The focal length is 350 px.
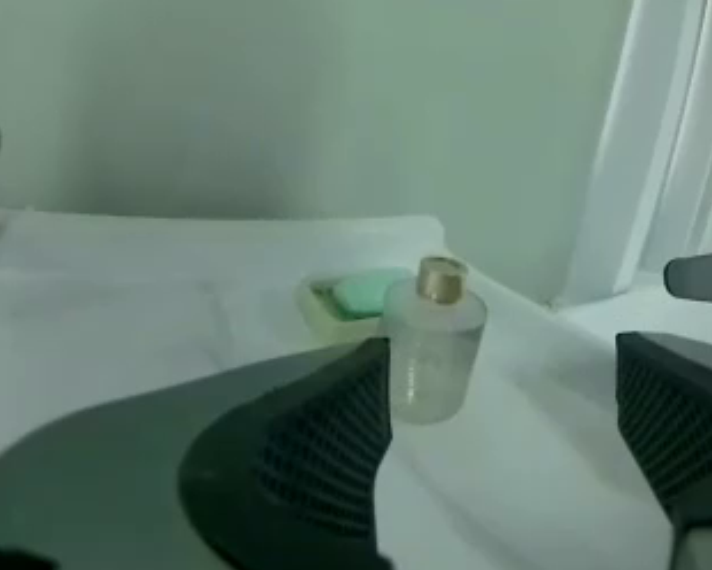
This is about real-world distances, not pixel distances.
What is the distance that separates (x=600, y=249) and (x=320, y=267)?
40.93 inches

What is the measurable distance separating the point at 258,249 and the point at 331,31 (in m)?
0.296

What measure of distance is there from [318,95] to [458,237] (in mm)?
414

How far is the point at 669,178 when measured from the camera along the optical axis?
54.06 inches

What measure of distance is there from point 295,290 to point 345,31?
34.3cm

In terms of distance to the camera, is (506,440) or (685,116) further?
(685,116)

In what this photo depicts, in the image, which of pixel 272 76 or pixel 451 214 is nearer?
pixel 272 76

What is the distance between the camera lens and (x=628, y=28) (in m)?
0.654

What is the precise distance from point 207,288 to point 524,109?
681mm

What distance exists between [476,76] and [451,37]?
0.314ft

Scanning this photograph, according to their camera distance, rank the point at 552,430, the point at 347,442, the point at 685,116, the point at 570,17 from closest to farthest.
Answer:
the point at 347,442, the point at 552,430, the point at 570,17, the point at 685,116

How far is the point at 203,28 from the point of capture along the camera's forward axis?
1.138 feet

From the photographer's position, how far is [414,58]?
1.530 feet

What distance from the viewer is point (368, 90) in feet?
1.531

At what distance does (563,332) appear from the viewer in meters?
0.309

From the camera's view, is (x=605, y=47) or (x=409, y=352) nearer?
(x=409, y=352)

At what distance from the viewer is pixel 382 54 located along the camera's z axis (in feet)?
1.457

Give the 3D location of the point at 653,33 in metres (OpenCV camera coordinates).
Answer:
(0.892, -0.772, 0.610)

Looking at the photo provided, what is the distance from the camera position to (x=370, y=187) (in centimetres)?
55.3

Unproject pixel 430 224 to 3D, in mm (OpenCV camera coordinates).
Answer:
(94, -77, 450)

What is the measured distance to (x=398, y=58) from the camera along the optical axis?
45.6 cm

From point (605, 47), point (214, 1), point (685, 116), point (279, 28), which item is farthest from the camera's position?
point (685, 116)

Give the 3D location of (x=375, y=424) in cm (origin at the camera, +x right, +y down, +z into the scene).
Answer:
(0.4, 3.6, 9.5)
